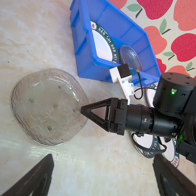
the blue plastic bin at (85,25) left/right of gripper - Left.
depth of the blue plastic bin at (85,25) - 246 millimetres.
wrist cam up-down from the gripper axis to the blue plastic bin at (85,25) - Up 110 millimetres.
